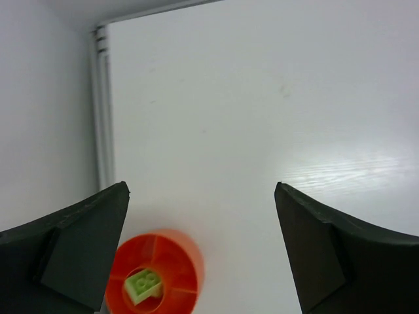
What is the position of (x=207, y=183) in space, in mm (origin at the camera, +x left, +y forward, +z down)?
(8, 483, 50)

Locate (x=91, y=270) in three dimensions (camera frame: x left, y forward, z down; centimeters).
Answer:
(5.0, 10.5, 4.7)

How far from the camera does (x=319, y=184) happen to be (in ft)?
1.496

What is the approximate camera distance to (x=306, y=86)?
48.4cm

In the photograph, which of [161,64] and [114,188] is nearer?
[114,188]

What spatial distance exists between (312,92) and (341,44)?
0.113 m

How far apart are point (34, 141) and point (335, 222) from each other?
504mm

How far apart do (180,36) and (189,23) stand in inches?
1.35

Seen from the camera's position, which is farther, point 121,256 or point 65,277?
point 121,256

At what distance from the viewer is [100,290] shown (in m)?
0.113

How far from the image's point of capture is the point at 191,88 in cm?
51.4

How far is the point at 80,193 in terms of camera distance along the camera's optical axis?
1.764 ft

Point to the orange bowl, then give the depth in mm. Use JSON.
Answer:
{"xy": [177, 253], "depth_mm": 397}

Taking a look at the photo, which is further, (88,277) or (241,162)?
(241,162)

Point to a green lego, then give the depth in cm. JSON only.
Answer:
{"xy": [145, 285], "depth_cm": 35.5}

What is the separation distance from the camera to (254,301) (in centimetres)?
44.2

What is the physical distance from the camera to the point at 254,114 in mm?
490

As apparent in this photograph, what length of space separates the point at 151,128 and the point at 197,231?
22.0 cm

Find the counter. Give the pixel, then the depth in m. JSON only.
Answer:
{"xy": [262, 98], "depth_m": 0.493}

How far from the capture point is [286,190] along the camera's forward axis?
13.0cm
